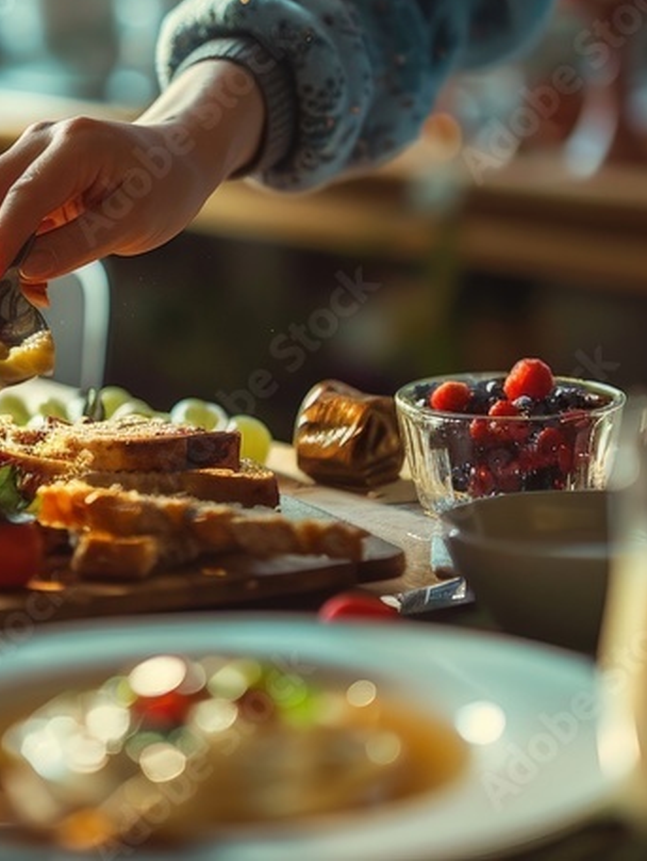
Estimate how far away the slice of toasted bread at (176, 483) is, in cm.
141.8
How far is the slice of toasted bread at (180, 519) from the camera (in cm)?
128.2
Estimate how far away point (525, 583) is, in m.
1.110
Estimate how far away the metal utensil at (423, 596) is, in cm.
123.8
